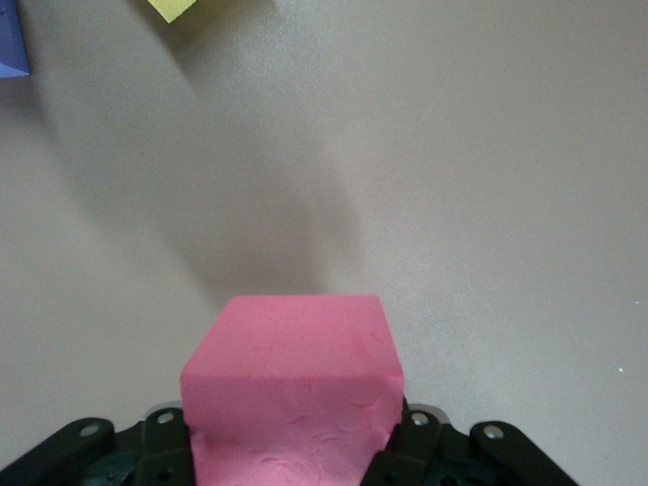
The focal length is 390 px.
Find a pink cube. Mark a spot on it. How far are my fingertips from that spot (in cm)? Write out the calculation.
Where the fingertips would meet: pixel (302, 395), depth ≈ 16.4 cm
Pink cube: pixel (291, 384), depth ≈ 10.4 cm
Forward = object depth - fingertip depth = 10.4 - 16.4 = -6.0 cm
Right of the fingertips ≈ 0.1 cm
Down from the fingertips ≈ -2.6 cm
Distance = sqrt(forward^2 + right^2 + down^2) = sqrt((-6.0)^2 + 0.1^2 + (-2.6)^2) = 6.5 cm
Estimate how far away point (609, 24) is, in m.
0.209
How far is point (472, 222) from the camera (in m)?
0.225
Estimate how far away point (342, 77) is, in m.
0.213
